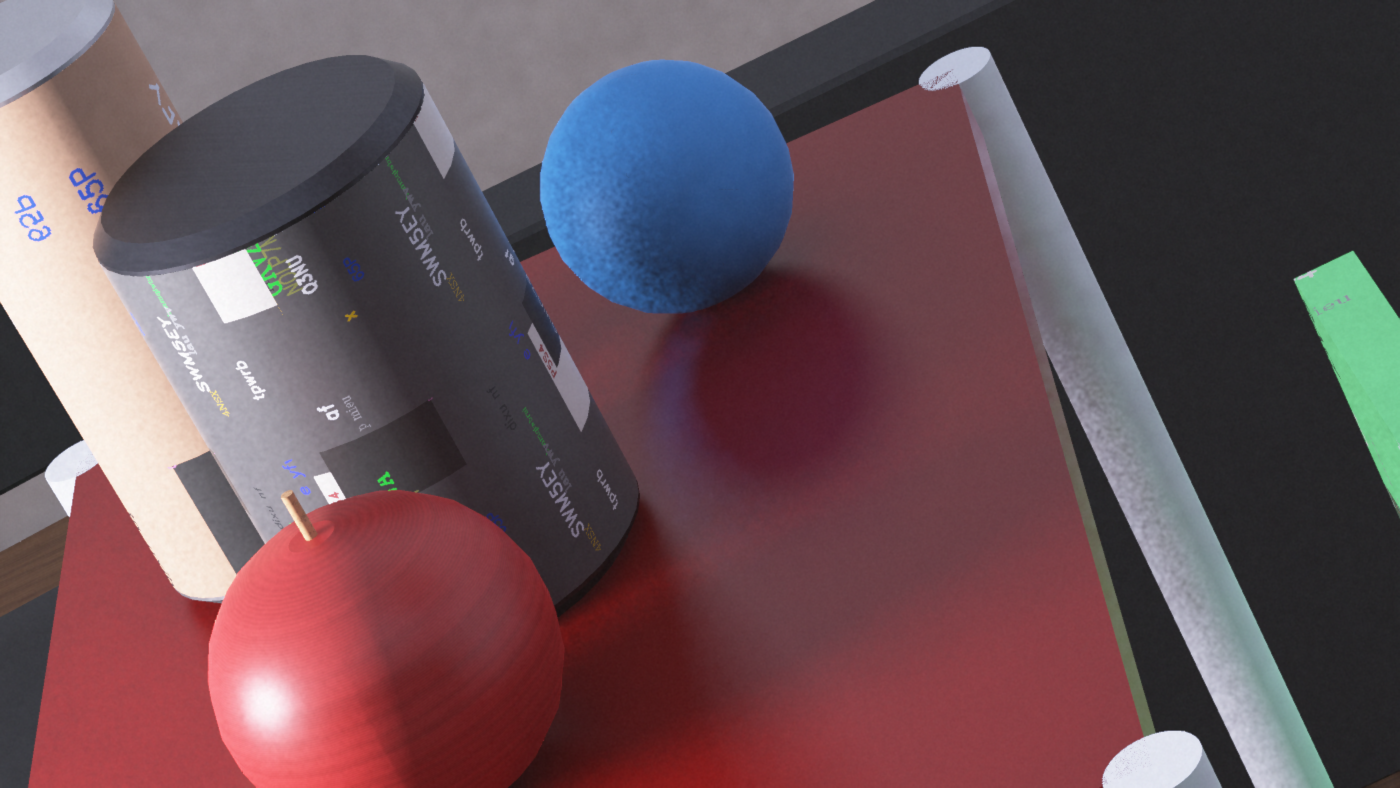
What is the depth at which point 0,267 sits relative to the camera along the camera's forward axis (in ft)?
2.979

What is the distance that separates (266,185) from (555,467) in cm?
8.5

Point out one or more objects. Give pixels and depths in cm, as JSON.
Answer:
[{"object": "can", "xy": [361, 317], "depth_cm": 83.8}]

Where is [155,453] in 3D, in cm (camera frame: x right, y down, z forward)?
(-11.7, 1.3, 92.4)

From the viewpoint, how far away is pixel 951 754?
0.772m

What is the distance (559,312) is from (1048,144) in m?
1.529

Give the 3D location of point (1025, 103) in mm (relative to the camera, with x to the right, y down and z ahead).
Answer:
(189, -168, 2493)

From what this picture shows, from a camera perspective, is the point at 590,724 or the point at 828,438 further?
the point at 828,438

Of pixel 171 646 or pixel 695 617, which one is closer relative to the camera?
pixel 695 617

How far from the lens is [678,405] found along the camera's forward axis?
93.5 centimetres

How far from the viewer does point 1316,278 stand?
1312mm

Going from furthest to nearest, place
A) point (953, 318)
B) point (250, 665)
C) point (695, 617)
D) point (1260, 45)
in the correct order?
point (1260, 45) > point (953, 318) > point (695, 617) > point (250, 665)

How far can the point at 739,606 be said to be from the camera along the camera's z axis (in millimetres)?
850

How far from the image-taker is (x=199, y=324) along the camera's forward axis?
0.841m

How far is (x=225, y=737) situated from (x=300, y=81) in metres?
0.143

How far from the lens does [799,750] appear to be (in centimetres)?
79.6

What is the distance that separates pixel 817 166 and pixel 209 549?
175mm

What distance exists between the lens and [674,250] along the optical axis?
0.937 m
